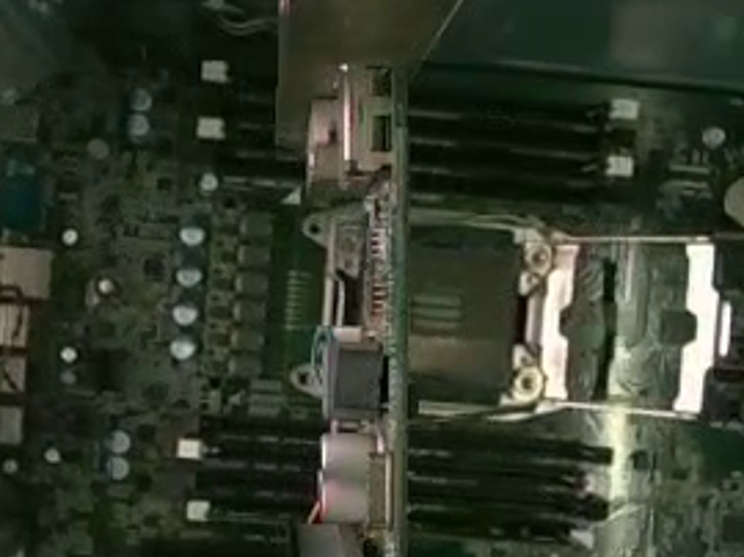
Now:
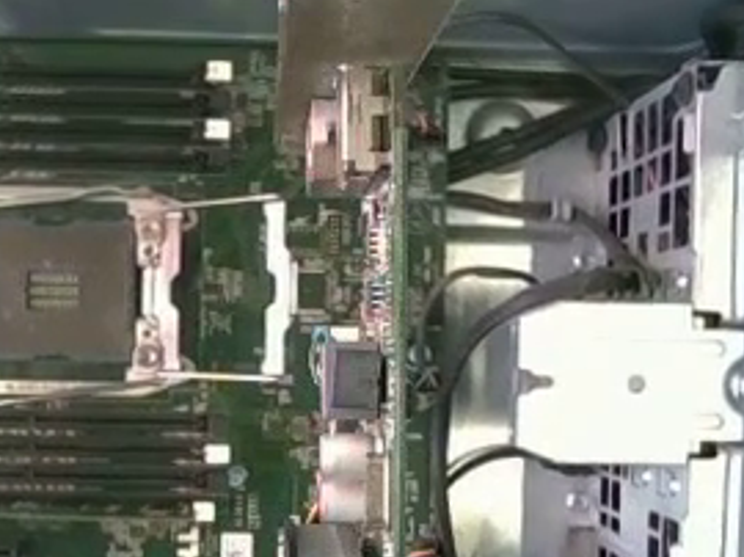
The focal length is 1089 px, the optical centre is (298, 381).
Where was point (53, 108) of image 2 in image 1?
[449, 133]
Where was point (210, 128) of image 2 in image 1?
[612, 164]
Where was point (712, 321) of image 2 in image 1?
out of view
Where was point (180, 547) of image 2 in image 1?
out of view
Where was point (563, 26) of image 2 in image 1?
out of view
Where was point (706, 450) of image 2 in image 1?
out of view
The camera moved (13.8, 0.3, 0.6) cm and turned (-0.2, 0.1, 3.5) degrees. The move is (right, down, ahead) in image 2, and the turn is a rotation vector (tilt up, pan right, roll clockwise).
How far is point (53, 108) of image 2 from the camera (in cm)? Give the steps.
Match in image 1: (449, 133)
Lens distortion: small
Without the rotation = (449, 133) rotated by (0.2, -0.1, -3.5) degrees = (432, 120)
Disparity in x = 432 − 53 = 379 px
Pixels from centre = 432 − 298 = 134 px
Depth = (focal length × move right − pixels from centre × move ahead) / disparity = (1089 × 13.8 − 134 × 0.6) / 379 = (15028.2 − 80.4) / 379 = 14947.8 / 379 = 39.4 cm
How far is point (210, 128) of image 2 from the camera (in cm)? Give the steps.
Match in image 1: (612, 164)
Lens distortion: small
Without the rotation = (612, 164) rotated by (0.2, -0.1, -3.5) degrees = (596, 141)
Disparity in x = 596 − 210 = 386 px
Pixels from centre = 596 − 298 = 298 px
Depth = (focal length × move right − pixels from centre × move ahead) / disparity = (1089 × 13.8 − 298 × 0.6) / 386 = (15028.2 − 178.8) / 386 = 14849.4 / 386 = 38.5 cm
